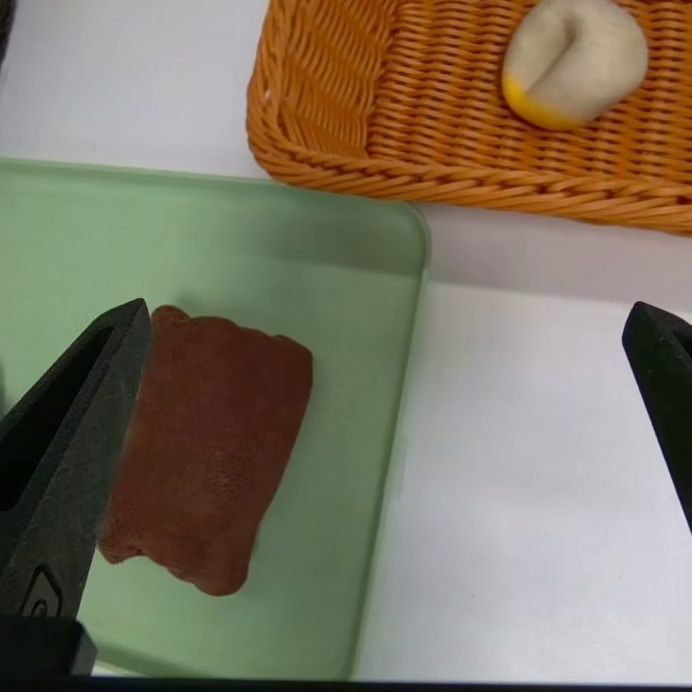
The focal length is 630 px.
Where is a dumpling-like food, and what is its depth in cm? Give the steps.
Position in the image: (574, 59)
Endpoints: (503, 64), (647, 64)
Size in the image = 647 - 503 = 144 px
True size ≈ 6.6 cm
Distance = focal length × true size / size in the image = 630 × 6.6 / 144 = 28.9 cm
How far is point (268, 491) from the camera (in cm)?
29.2
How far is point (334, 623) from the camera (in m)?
0.305
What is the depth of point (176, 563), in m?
0.266
